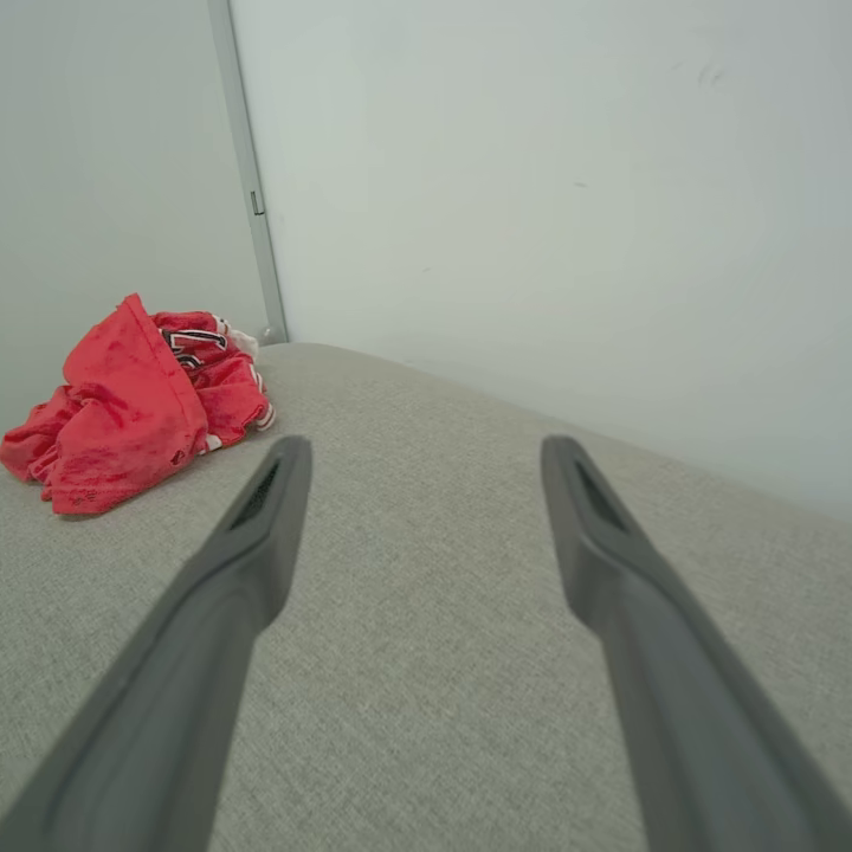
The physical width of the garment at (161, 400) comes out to 0.197 m.
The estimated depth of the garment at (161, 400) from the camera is 0.405 m.
